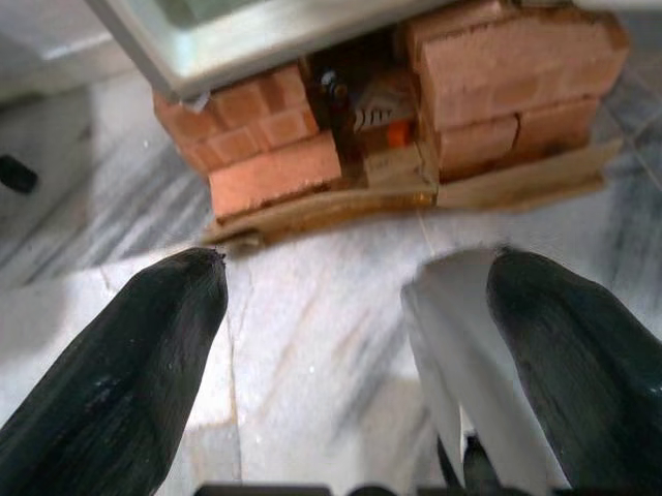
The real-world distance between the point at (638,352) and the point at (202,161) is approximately 63.0 centimetres.
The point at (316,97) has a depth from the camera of 61.9 centimetres.
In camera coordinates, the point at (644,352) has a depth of 6.0 centimetres.
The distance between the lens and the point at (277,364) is 56.4 centimetres.
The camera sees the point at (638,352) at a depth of 6.0 centimetres.
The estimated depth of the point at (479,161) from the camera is 54.7 centimetres.
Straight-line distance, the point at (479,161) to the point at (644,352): 52.2 centimetres.
